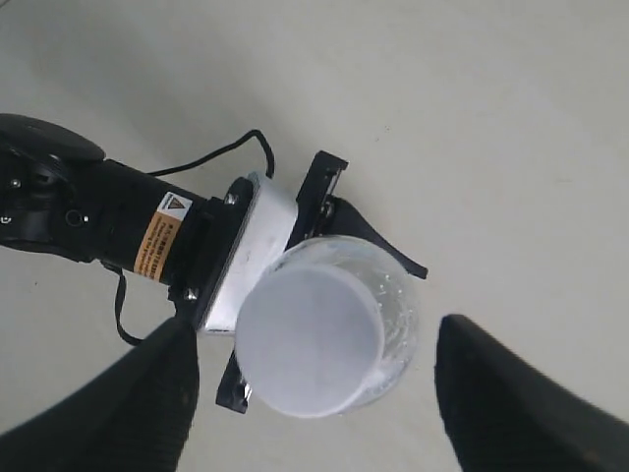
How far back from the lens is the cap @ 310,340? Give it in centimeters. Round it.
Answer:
Estimated at 11 centimeters.
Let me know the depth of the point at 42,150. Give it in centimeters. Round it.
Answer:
The camera is 25 centimeters from the point at 42,150.
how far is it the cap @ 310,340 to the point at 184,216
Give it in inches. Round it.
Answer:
6 inches
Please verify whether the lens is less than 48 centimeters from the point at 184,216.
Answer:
yes
